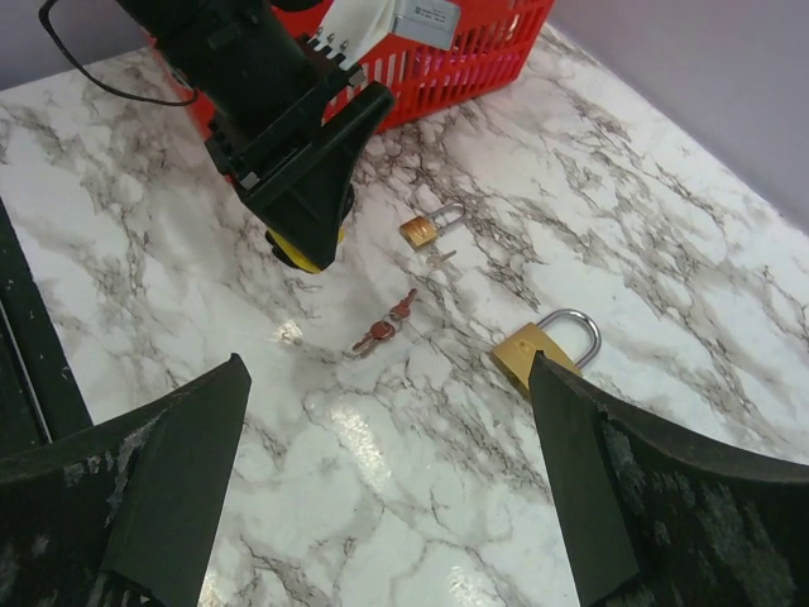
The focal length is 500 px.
(1) What is the projected distance from the fingertips to the small padlock located at <420, 230> along the approach direction (cm)?
Solution: That'd be 29.5 centimetres.
(2) How far does the arm still need to advance before the fingertips are even with the brass padlock located at <515, 354> (cm)?
Solution: 16.5 centimetres in the pointing direction.
(3) What's the left-right separation from the fingertips to the small padlock located at <420, 230> (cm)?
Solution: Roughly 2.1 centimetres right.
